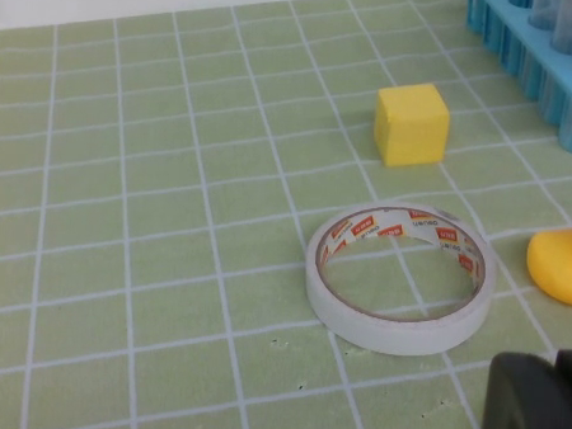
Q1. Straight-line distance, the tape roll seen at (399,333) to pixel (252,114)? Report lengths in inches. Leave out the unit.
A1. 9.4

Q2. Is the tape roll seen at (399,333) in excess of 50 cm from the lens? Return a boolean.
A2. False

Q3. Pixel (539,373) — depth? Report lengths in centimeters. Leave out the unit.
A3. 10.5

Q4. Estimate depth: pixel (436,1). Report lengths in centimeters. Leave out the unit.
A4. 68.8

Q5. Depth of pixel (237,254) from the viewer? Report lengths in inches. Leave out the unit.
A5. 17.5

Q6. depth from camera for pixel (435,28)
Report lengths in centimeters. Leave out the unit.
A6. 65.2

